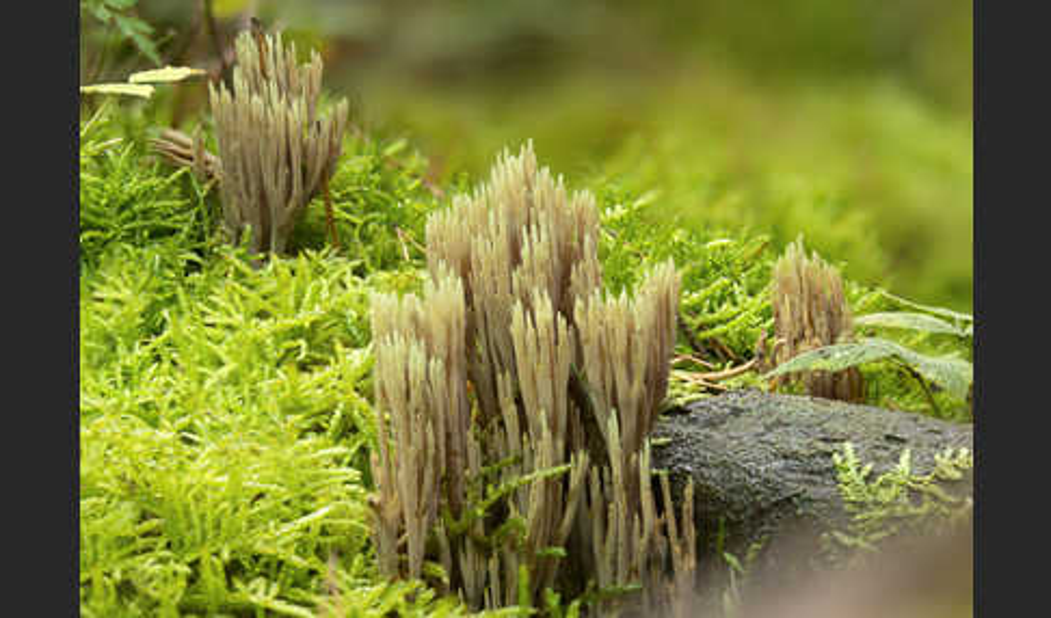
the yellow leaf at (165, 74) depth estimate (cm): 34.1
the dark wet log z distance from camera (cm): 29.4
